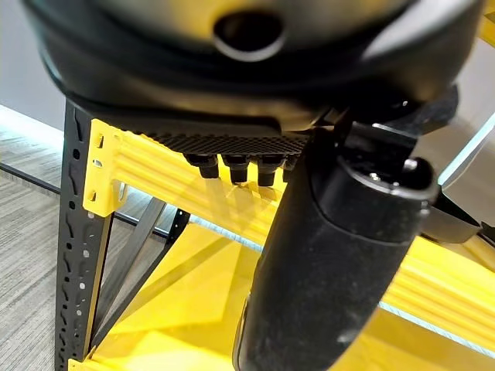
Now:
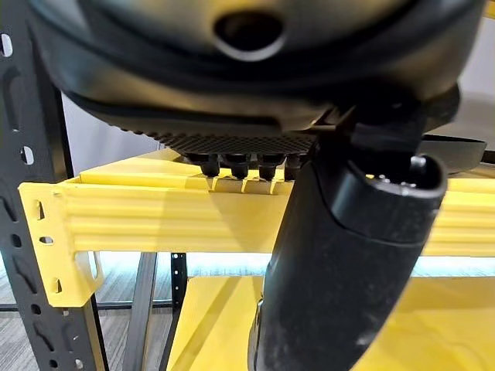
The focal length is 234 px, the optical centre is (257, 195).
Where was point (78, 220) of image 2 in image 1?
[124, 159]
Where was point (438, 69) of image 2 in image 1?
on the gripper
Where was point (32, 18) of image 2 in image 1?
on the gripper
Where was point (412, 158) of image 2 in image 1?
on the gripper
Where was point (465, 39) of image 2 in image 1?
on the gripper
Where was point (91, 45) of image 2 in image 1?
on the gripper
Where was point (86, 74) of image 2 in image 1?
on the gripper
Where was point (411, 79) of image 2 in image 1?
on the gripper
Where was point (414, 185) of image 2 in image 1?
on the gripper
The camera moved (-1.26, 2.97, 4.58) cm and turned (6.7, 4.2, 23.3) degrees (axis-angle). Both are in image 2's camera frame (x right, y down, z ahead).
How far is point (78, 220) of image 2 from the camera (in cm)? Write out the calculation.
Match in image 1: (124, 159)
Lens distortion: small
Without the rotation = (124, 159) rotated by (-6.7, -4.2, -23.3) degrees = (102, 246)
Disparity in y = 246 - 220 = 26 px
Pixels from centre = 246 - 195 = 51 px
Depth = (focal length · move down - pixels from centre · move ahead) / disparity = (234 · 2.97 - 51 · 4.58) / 26 = (694.98 - 233.58) / 26 = 461.4 / 26 = 17.7 cm
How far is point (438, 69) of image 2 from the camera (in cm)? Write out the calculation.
Match in image 1: it moves with the camera, so can't triangulate
Depth by eye ≈ 5.1 cm
